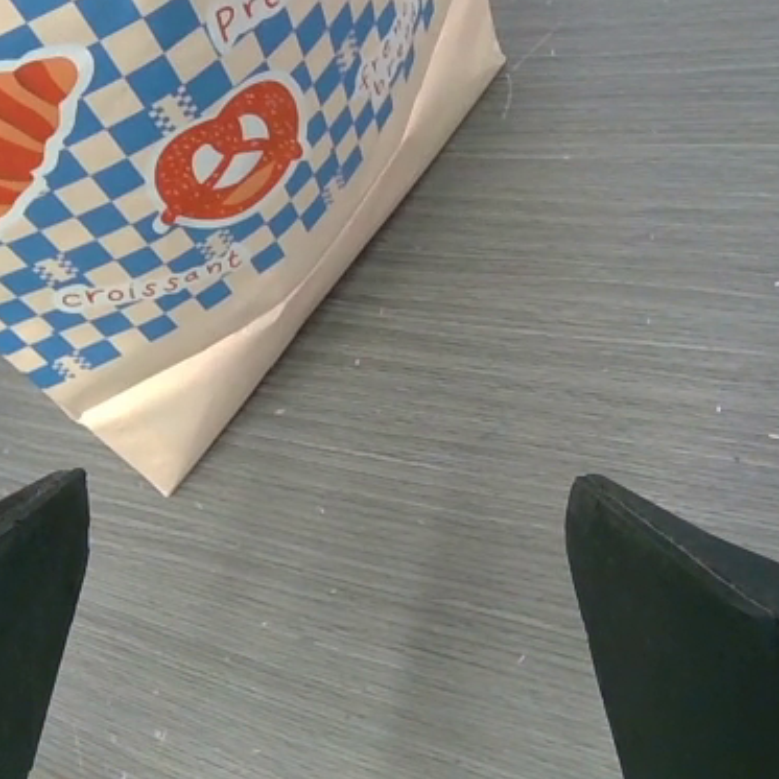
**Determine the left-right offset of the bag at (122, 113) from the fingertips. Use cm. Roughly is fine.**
Approximately 6 cm to the left.

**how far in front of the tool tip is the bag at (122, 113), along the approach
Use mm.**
121 mm or so.

